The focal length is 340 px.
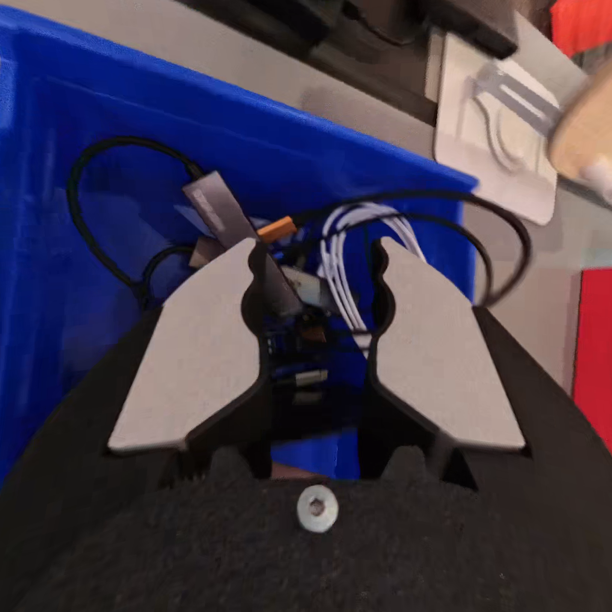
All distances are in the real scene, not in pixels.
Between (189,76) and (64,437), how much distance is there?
11.2cm

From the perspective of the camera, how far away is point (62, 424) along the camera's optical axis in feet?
0.227

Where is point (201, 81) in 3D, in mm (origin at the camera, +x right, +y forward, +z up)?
(-36, 114, 80)

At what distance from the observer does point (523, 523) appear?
0.164 feet

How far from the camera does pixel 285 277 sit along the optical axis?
0.701 ft

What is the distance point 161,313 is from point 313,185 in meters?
0.136

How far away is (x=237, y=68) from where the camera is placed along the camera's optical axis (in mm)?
216

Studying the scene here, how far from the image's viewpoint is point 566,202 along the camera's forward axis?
1.437 ft

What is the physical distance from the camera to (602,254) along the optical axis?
0.499 m

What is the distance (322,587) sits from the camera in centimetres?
4.6

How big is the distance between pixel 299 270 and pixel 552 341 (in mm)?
394

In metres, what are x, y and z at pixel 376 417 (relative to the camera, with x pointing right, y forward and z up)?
(0.015, 0.076, -0.023)

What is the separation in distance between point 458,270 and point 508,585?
0.578ft

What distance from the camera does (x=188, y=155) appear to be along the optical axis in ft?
0.546

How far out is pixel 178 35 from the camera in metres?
0.197

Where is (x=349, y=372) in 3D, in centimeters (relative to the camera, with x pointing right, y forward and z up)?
(3.4, 26.7, -4.7)

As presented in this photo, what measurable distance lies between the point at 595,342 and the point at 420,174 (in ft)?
1.455

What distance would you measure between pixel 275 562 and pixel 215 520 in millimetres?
10
